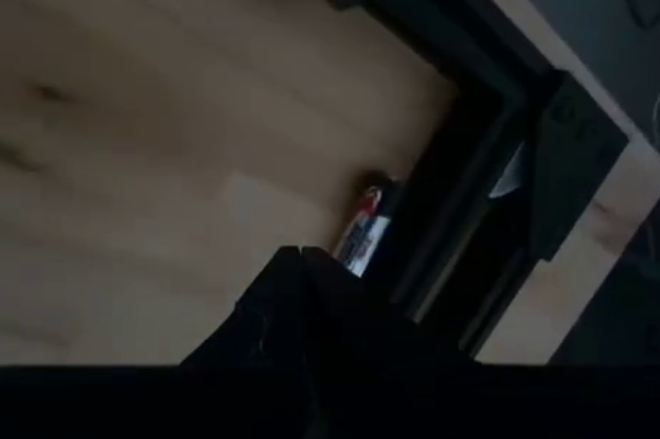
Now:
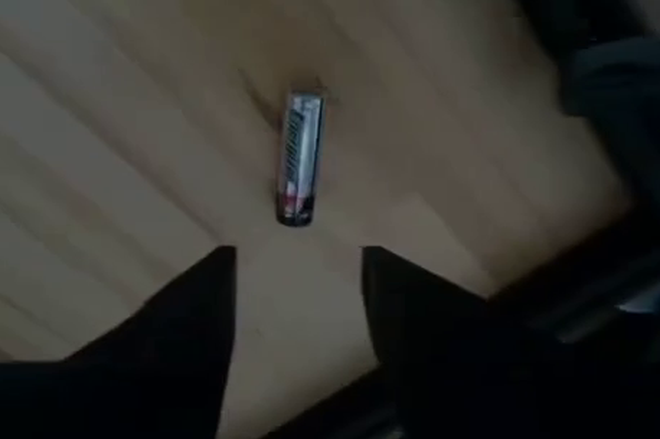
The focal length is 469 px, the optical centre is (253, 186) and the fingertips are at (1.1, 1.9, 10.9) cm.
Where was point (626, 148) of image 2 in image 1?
[422, 27]
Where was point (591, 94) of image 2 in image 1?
out of view
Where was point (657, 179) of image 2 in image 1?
[466, 49]
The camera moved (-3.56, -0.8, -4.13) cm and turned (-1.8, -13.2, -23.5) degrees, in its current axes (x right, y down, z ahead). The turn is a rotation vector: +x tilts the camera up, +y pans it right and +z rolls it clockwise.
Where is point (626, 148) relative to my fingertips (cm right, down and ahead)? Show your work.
In image 1: (422, 27)
Lens distortion: small
Corrected for the turn = (422, 27) rotated by (1.8, 13.2, 23.5) degrees = (621, 105)
Disparity in y = 105 - 148 = -43 px
Pixels from centre = 105 - 186 = -81 px
Depth = (focal length * move down - pixels from centre * move ahead) / disparity = (469 * (-0.8) - (-81) * (-4.13)) / (-43) = (-375.2 - 334.53) / (-43) = -709.73 / (-43) = 16.5 cm
Right of the camera ~ 13.3 cm
Down from the camera ~ -1.4 cm
Offset = (right, down, depth) - fingertips = (13.3, -1.4, 16.5) - (1.1, 1.9, 10.9) = (12.2, -3.3, 5.6) cm
Would closing now pinch that exact spot? no
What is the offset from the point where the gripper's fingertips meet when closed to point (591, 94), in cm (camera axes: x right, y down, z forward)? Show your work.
In image 1: out of view, so can't triangulate
Depth ~ 14.2 cm
Right of the camera ~ 10.4 cm
Down from the camera ~ -2.8 cm
Offset = (right, down, depth) - fingertips = (10.4, -2.8, 14.2) - (1.1, 1.9, 10.9) = (9.3, -4.7, 3.3) cm
Would closing now pinch that exact spot? no
